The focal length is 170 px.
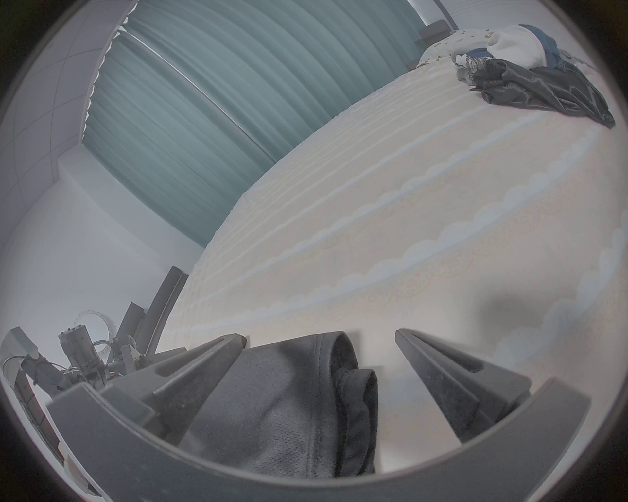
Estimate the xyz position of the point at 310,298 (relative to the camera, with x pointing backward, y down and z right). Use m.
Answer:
(-0.149, 0.042, -0.002)

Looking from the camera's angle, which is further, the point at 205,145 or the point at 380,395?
the point at 205,145

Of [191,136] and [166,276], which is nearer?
[191,136]

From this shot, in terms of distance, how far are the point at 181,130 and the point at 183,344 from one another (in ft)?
5.741

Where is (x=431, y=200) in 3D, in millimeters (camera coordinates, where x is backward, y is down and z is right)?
(-121, -42, 98)

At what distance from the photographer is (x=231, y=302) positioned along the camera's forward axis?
25.2 cm

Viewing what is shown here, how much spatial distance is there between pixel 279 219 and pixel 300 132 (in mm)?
1246

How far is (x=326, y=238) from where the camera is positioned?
18.6cm

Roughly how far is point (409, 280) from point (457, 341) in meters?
0.047

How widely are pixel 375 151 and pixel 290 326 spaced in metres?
0.271

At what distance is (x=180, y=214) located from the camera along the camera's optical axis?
174.7 centimetres

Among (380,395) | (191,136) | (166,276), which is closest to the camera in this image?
(380,395)

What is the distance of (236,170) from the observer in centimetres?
141.1

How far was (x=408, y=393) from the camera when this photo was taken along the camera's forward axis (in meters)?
0.063

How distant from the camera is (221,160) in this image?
4.358 feet

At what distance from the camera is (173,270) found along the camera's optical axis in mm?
1716

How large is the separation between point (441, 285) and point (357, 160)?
243 mm

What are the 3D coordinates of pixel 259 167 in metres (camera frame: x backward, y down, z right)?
(-1.400, -0.760, -0.489)

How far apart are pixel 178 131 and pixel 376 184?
1869mm

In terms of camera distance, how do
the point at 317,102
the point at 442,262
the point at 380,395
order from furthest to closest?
1. the point at 317,102
2. the point at 442,262
3. the point at 380,395

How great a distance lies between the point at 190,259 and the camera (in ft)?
6.392

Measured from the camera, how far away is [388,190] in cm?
16.5

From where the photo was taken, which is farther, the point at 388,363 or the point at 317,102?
the point at 317,102
